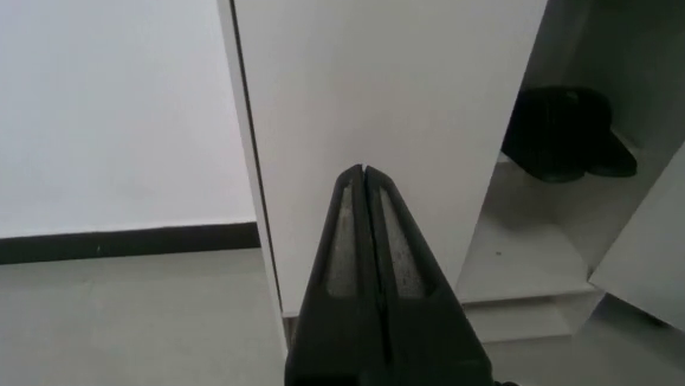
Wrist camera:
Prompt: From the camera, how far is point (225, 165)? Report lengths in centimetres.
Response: 66.5

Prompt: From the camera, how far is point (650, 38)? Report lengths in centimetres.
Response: 46.7

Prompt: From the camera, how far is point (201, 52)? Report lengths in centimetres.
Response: 54.5

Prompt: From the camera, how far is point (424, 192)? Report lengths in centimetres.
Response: 39.1

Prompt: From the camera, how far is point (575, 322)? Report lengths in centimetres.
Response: 62.3

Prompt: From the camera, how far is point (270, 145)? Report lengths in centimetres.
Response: 33.5

